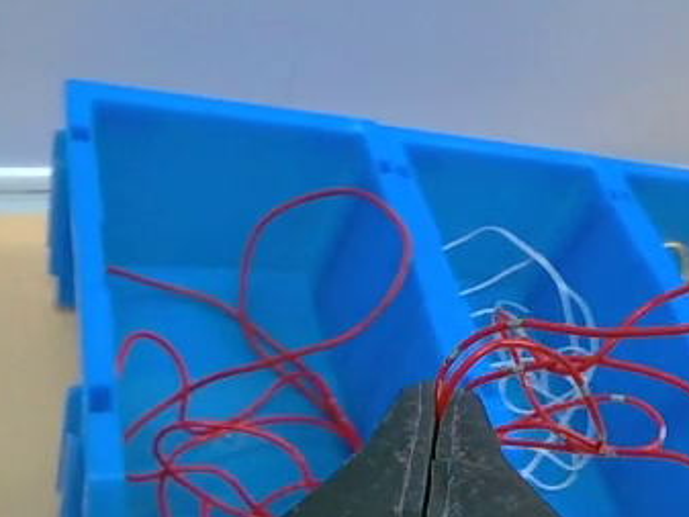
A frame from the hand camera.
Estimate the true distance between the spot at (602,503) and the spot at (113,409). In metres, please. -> 0.291 m
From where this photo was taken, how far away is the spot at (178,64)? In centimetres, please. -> 48.7 cm
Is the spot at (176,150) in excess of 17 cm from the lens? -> yep
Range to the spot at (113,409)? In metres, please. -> 0.280 m
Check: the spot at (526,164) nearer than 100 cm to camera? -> yep
